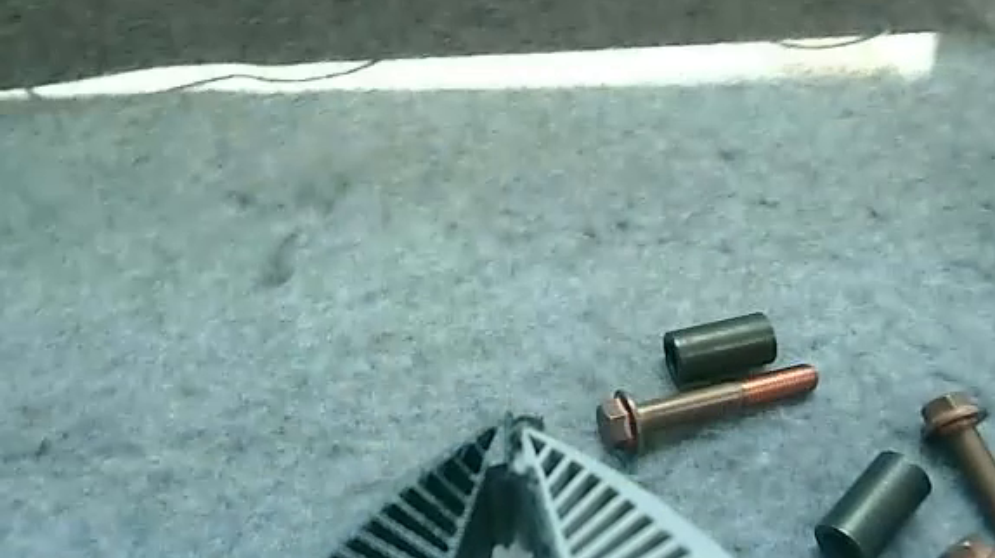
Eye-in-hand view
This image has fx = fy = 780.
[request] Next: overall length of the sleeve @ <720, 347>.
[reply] around 37 millimetres
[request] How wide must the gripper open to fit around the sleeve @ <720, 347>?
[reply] around 20 millimetres
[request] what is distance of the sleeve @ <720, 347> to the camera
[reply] around 256 millimetres
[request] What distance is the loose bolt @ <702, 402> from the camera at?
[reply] around 250 millimetres
